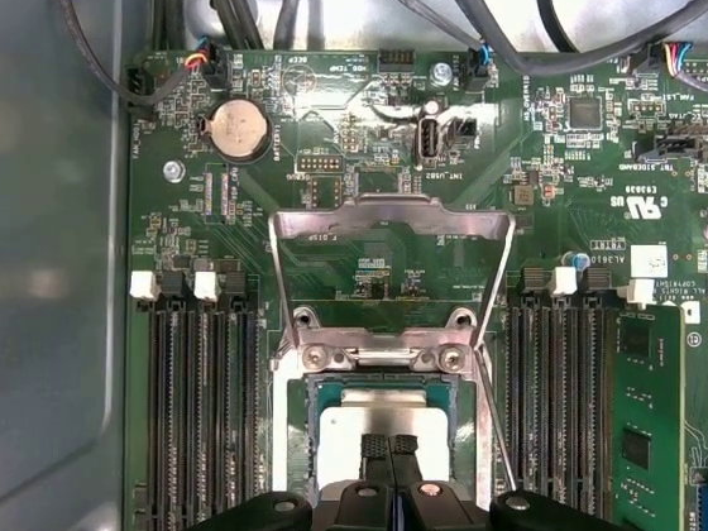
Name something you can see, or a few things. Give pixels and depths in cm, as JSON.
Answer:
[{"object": "motherboard", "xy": [340, 142], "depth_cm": 17.8}, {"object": "cpu cover", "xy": [390, 218], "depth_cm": 12.2}]

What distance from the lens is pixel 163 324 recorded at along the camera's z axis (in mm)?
173

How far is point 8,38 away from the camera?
12.0 cm

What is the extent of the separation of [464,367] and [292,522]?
3.45 inches

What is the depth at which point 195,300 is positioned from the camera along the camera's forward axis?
0.17m

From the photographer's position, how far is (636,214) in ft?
0.57

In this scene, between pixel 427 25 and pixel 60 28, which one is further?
pixel 427 25

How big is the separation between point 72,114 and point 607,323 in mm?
182

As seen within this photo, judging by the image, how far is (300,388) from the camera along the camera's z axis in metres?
0.17

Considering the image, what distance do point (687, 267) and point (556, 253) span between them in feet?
0.15

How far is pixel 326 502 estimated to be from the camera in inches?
4.44

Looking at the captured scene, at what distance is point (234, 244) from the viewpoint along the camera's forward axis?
178 millimetres

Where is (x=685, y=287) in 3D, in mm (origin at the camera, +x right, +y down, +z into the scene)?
(118, 8, 175)

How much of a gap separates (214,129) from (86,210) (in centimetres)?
4.9

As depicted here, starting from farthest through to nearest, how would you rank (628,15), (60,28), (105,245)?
1. (628,15)
2. (105,245)
3. (60,28)

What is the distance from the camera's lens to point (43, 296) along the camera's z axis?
0.14 metres

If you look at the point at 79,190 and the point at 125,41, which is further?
the point at 125,41

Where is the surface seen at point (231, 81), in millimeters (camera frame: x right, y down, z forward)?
(-44, -66, 179)
